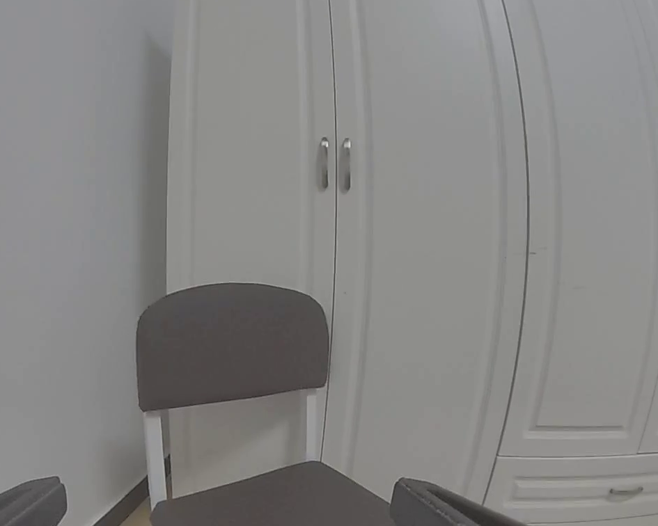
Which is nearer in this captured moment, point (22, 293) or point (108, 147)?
point (22, 293)

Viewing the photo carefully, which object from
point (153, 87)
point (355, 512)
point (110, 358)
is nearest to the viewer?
point (355, 512)

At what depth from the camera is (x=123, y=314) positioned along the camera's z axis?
36.49 inches

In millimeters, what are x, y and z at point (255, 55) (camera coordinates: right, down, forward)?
(-145, -487, 780)

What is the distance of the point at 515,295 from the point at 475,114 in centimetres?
37.4

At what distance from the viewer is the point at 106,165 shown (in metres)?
0.855

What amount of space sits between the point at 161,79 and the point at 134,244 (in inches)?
24.71

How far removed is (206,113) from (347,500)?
0.864 metres

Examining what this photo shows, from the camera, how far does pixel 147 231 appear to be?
3.497 ft

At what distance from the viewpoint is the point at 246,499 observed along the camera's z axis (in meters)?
0.532

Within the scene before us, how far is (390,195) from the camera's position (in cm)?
76.0

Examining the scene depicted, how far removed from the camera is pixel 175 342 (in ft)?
1.716

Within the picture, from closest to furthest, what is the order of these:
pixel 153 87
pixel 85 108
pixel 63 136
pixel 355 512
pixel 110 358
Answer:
1. pixel 355 512
2. pixel 63 136
3. pixel 85 108
4. pixel 110 358
5. pixel 153 87

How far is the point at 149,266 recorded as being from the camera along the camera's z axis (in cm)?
107.7

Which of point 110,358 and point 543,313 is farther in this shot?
point 110,358

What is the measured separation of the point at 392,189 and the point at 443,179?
0.108 m

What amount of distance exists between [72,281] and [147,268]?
1.152 feet

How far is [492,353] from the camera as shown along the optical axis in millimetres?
743

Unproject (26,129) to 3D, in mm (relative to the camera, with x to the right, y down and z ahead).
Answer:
(-609, -312, 570)

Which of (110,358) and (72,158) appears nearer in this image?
(72,158)

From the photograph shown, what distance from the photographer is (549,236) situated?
28.89 inches

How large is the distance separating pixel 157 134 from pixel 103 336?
0.712m

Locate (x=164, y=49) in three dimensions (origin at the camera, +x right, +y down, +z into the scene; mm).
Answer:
(-550, -809, 1141)
